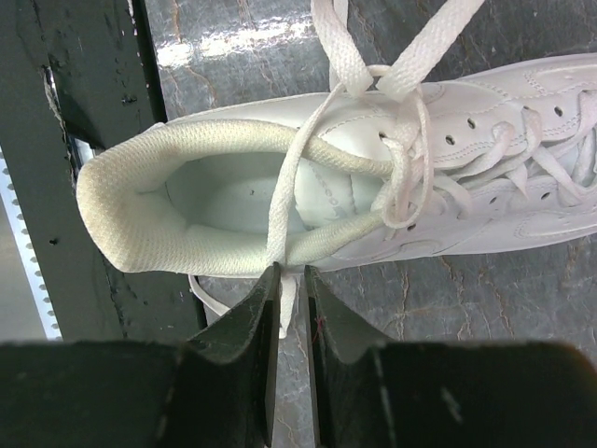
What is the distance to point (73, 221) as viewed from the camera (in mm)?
254

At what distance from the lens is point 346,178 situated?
13.0 cm

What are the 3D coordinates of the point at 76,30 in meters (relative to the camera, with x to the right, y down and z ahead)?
(-0.137, -0.121, 0.224)

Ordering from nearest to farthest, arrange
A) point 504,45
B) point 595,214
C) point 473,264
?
1. point 595,214
2. point 504,45
3. point 473,264

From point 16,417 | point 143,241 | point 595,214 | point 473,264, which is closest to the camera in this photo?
point 16,417

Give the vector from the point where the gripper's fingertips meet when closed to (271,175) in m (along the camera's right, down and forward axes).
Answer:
(-0.012, -0.047, 0.049)

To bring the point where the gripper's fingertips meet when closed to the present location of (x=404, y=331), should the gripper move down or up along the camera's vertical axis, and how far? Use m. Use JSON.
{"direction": "down", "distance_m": 0.052}

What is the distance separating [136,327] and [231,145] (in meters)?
0.193

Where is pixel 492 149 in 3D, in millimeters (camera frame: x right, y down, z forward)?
(67, -26, 124)

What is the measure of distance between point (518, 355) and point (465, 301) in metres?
0.227

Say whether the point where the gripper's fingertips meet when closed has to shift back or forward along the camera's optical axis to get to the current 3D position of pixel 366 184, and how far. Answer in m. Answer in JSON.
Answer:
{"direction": "back", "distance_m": 0.023}

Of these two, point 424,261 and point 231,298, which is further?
point 231,298

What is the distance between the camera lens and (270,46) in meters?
0.215

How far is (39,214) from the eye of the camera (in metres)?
0.256

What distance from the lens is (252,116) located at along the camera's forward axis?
0.137 metres

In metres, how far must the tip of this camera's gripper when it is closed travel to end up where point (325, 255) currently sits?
0.021

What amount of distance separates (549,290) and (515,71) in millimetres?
145

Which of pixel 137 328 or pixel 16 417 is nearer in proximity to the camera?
pixel 16 417

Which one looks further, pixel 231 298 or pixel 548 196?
pixel 231 298

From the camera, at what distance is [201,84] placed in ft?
0.738

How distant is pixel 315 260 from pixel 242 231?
6.6 cm

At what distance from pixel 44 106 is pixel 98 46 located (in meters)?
0.055

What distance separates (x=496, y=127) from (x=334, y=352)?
10.6cm

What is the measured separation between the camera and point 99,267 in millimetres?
261

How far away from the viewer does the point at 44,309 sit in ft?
0.907

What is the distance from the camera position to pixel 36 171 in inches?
9.77

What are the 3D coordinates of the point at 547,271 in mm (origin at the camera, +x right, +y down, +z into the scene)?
(157, 29, 227)
